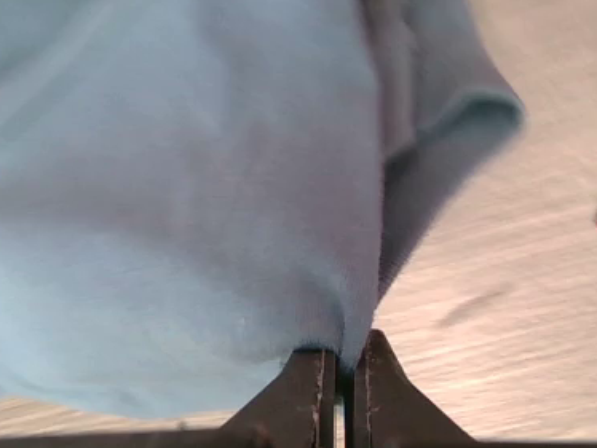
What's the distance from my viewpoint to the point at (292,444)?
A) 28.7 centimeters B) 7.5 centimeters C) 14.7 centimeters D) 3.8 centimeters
B
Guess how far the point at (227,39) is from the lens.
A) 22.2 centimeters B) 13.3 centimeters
A
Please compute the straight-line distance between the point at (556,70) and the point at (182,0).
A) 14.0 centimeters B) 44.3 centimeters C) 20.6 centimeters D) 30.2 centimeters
A
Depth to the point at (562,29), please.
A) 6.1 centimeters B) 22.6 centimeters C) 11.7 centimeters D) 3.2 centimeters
B
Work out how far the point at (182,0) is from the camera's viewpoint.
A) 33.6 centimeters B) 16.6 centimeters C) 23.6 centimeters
C
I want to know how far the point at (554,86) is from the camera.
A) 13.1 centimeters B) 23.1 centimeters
B
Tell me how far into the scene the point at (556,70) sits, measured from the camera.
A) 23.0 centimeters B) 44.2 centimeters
A
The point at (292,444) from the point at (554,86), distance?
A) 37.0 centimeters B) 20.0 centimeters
B
